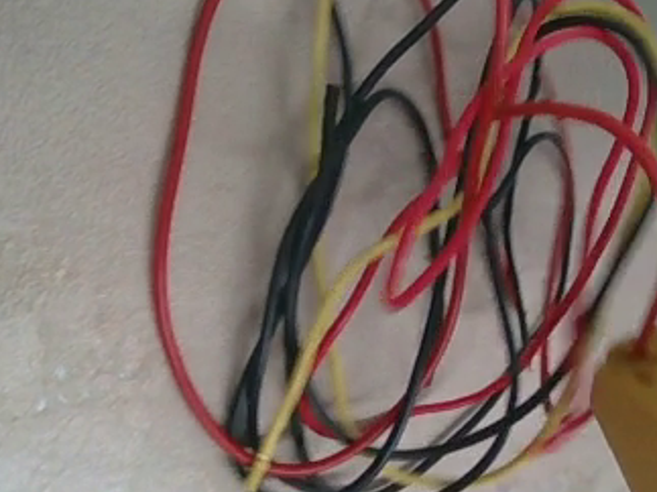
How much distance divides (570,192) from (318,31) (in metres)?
0.14

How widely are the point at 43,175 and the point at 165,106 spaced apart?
3.4cm

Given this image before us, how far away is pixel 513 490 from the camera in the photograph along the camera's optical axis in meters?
0.31

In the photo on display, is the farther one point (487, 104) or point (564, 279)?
point (564, 279)

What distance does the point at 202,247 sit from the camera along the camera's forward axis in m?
0.20

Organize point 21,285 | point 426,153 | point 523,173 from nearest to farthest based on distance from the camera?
point 21,285
point 426,153
point 523,173

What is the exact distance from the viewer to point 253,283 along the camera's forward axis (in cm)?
21.1

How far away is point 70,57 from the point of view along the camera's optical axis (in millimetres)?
171

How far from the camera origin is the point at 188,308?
198 mm

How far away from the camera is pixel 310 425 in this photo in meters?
0.23

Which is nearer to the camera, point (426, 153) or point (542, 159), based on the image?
point (426, 153)

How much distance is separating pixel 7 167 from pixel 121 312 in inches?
1.64

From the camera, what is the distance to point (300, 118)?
215mm

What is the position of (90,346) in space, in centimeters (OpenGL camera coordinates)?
(-5.4, -2.3, -18.1)

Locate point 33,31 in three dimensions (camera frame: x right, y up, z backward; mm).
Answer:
(-60, 44, -165)

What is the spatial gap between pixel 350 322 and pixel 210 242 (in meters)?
0.06

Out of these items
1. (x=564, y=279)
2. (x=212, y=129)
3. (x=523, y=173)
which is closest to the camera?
(x=212, y=129)

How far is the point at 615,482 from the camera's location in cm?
37.2

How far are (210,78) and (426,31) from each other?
0.245 feet

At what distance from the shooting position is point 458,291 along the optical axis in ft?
0.84

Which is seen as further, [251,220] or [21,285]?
[251,220]

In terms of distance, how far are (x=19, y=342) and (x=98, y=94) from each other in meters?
0.06

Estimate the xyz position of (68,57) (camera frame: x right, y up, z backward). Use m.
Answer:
(-0.055, 0.040, -0.170)
